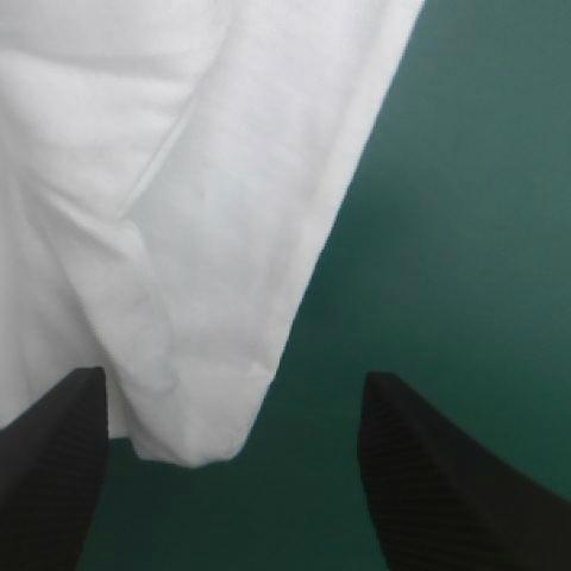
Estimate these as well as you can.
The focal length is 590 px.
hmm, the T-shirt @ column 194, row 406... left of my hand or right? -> left
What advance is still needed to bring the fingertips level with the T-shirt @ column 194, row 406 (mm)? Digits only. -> 29
